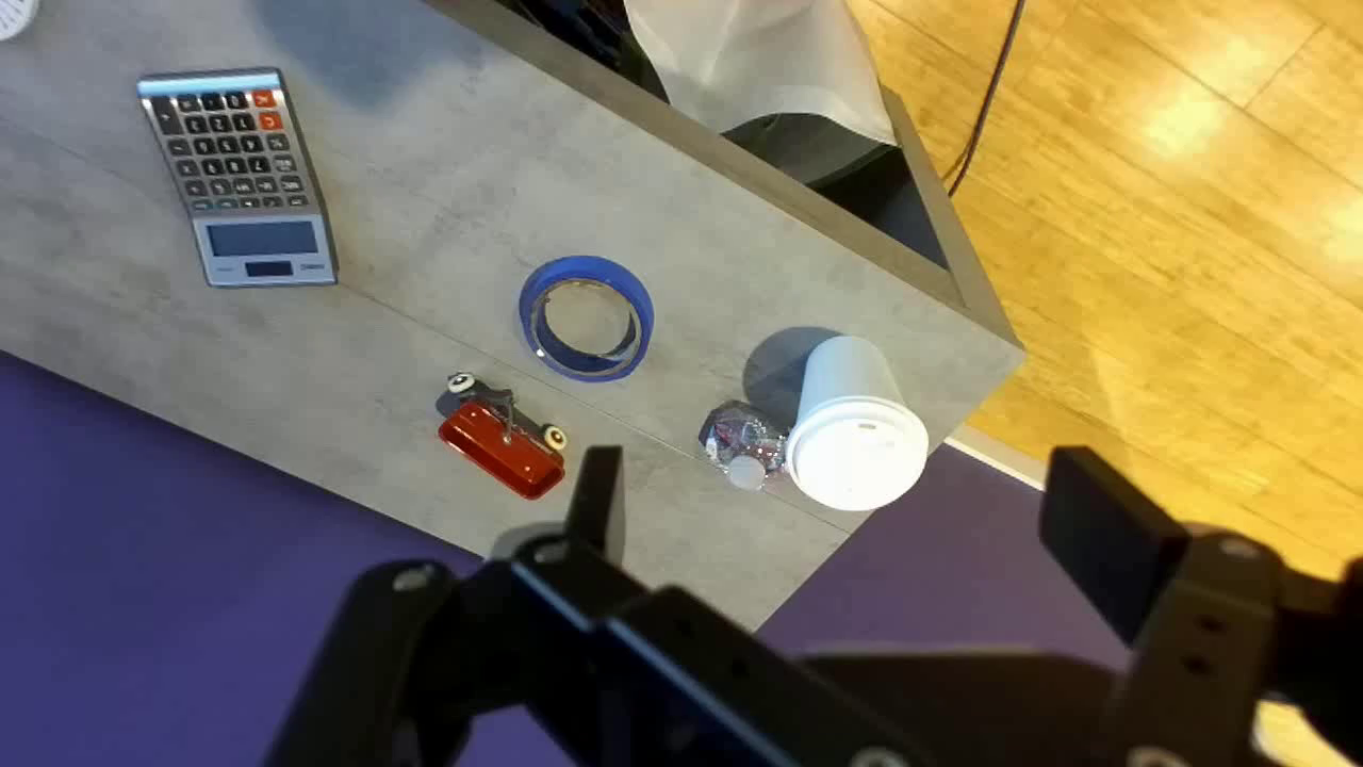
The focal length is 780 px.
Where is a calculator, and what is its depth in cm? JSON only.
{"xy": [219, 113], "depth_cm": 51.7}
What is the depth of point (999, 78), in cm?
116.7
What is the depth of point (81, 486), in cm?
62.5
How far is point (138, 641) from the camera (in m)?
0.564
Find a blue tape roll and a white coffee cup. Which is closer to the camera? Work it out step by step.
Blue tape roll: at (584, 365), depth ≈ 60.4 cm
White coffee cup: at (858, 435), depth ≈ 48.3 cm
Comparison: 48.3 < 60.4
Closer to the camera: white coffee cup
